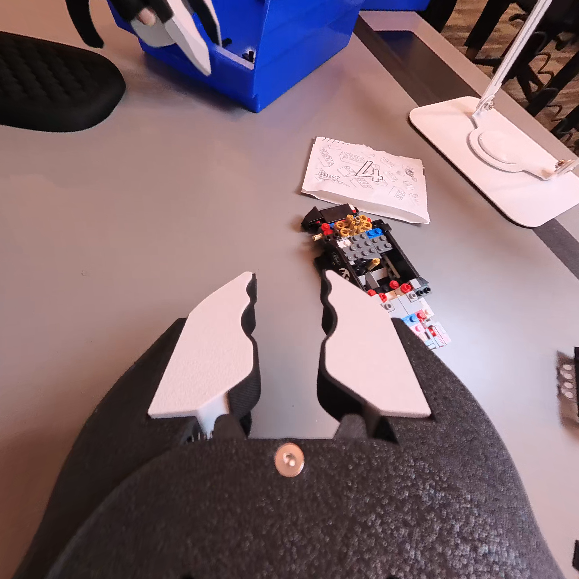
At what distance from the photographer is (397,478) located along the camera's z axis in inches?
1.84

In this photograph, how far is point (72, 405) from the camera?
154 mm

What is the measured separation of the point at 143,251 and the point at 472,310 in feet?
0.982

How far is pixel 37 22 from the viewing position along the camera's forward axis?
317 mm

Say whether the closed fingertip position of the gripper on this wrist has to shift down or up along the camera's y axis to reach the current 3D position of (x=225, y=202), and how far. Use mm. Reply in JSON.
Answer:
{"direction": "up", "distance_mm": 77}

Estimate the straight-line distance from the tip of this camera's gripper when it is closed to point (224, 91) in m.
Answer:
0.284

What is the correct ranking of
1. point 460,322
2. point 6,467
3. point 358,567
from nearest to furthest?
point 358,567 → point 6,467 → point 460,322

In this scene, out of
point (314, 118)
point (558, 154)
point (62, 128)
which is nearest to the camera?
point (62, 128)

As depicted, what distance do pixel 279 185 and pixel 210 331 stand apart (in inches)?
8.40

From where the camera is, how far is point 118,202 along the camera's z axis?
0.221m

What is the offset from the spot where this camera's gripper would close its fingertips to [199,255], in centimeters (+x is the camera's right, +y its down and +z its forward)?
(-7.8, -2.1, 6.7)

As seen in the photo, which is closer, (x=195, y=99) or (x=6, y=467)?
(x=6, y=467)

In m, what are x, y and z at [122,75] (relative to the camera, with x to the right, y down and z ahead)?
(-0.203, -0.261, 0.296)

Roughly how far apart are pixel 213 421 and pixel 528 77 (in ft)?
9.689

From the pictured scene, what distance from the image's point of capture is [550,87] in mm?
1318

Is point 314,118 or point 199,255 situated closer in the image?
point 199,255

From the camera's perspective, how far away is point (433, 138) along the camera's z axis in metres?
0.325

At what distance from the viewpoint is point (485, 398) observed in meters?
0.193

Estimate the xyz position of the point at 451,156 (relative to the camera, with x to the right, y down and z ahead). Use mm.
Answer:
(210, -173, 315)

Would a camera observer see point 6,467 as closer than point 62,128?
Yes

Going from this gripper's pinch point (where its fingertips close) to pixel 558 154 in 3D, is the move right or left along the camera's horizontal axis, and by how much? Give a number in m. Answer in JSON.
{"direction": "right", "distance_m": 0.396}

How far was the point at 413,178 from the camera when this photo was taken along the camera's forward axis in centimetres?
28.7

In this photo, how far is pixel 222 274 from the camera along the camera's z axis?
207 millimetres

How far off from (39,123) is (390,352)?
14.54 inches

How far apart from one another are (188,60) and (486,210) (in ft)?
1.284

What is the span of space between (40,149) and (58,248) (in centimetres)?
12.2

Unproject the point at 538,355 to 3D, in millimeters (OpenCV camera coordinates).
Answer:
(221, 58, 216)
